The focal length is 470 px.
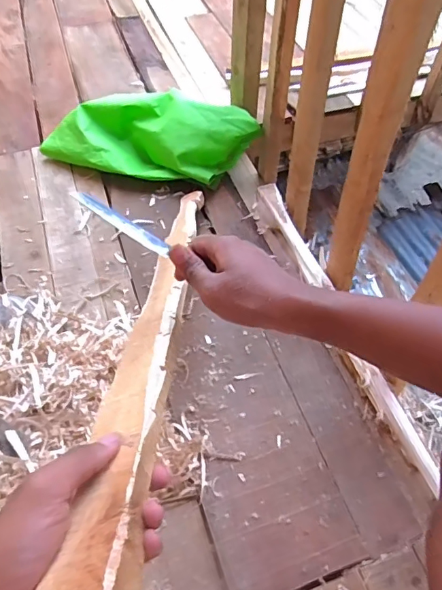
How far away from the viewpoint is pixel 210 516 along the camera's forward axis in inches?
25.68

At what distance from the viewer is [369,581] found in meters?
0.611

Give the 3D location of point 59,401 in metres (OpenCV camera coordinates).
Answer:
(-0.246, 0.162, 0.716)

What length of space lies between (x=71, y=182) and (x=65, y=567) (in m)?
1.007

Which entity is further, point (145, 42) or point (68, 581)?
point (145, 42)

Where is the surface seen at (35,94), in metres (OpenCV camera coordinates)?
(-0.544, -0.588, 1.382)

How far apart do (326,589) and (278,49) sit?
92.9 cm

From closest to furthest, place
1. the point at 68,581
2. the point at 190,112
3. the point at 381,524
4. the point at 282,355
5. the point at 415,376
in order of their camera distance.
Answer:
the point at 68,581 < the point at 415,376 < the point at 381,524 < the point at 282,355 < the point at 190,112

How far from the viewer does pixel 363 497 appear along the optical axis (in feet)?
2.212

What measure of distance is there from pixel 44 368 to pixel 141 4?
1.581 meters

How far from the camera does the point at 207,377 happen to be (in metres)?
0.788

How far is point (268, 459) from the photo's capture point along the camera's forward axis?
704 mm

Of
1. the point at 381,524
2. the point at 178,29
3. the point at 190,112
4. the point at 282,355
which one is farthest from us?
the point at 178,29

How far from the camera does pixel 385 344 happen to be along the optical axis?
373mm

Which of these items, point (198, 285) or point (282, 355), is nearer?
point (198, 285)

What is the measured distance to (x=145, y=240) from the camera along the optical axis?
0.457 meters

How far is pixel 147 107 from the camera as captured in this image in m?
1.135

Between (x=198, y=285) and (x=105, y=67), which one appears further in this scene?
(x=105, y=67)

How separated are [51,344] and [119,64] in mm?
1053

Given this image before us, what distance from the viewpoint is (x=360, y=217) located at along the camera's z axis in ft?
2.535

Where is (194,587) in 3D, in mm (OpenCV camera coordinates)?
(-35, 380, 612)

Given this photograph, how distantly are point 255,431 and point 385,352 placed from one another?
40.1 cm

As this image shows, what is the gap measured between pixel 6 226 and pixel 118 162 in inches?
11.53
